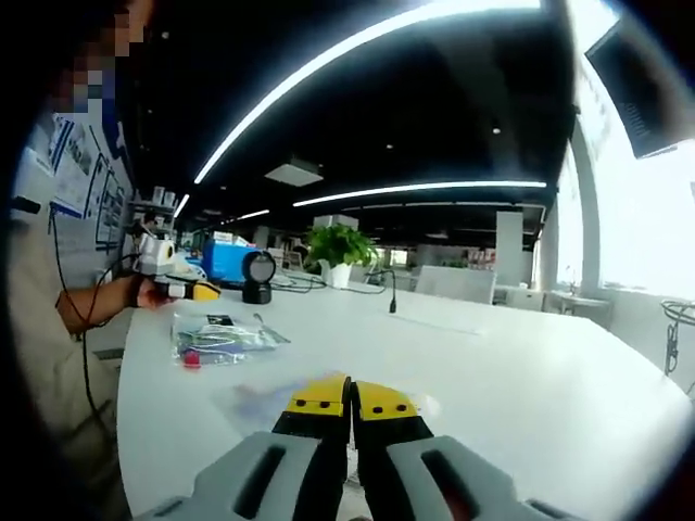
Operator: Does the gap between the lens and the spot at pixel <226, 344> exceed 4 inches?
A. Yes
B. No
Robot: A
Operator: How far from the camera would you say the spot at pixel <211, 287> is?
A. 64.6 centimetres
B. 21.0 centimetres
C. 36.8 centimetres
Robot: C
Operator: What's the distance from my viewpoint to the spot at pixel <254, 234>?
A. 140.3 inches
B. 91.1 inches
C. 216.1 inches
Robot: C
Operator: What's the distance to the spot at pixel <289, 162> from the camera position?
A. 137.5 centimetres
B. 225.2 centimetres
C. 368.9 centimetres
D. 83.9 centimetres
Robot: C
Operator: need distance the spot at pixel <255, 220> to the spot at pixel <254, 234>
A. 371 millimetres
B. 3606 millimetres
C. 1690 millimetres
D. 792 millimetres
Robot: A
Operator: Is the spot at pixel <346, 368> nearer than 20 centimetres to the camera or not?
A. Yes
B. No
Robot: B
